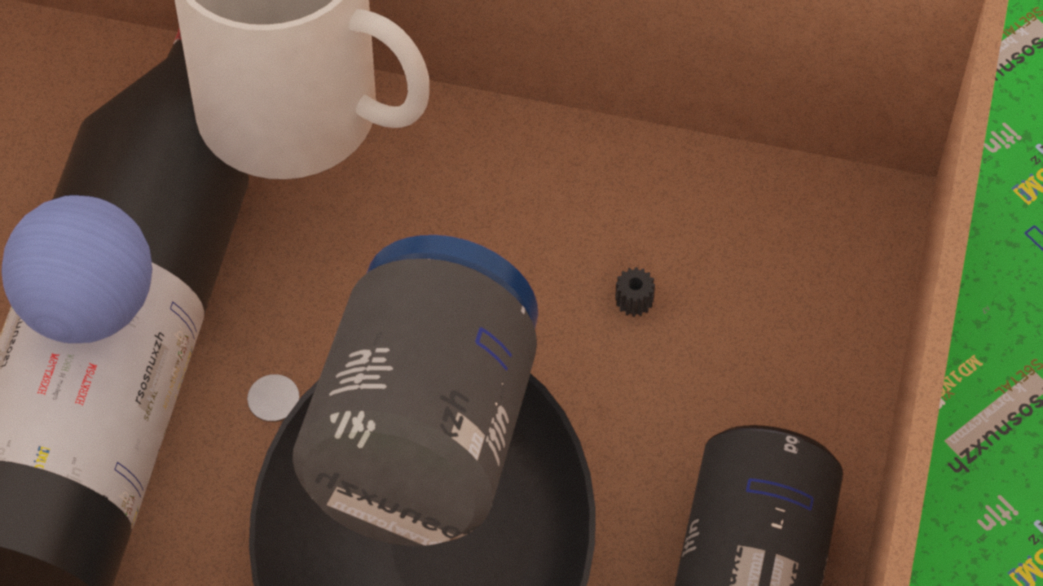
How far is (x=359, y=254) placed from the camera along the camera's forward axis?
4.035 ft

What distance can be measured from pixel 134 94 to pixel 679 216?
0.282m

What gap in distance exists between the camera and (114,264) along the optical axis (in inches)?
41.83

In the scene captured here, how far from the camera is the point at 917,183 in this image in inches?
49.08

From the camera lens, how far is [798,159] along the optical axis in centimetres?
125.4

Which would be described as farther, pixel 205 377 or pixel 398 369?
pixel 205 377

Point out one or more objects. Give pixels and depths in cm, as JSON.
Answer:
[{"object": "mug", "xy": [292, 80], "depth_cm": 109.3}, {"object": "coin", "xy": [272, 398], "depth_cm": 118.9}]

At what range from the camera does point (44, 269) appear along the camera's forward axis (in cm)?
105.6

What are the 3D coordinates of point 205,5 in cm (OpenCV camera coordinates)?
(-15.0, -13.7, 114.7)

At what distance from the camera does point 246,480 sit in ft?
3.840

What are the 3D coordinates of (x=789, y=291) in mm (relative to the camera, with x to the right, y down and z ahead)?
(135, -1, 1217)

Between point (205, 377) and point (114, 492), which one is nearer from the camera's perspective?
point (114, 492)

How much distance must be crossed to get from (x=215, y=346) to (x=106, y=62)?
184 millimetres

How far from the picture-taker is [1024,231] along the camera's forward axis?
4.054ft

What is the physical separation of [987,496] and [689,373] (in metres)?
0.156

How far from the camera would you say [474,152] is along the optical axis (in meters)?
1.258

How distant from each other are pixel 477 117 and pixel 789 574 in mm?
322

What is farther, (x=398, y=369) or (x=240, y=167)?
(x=240, y=167)
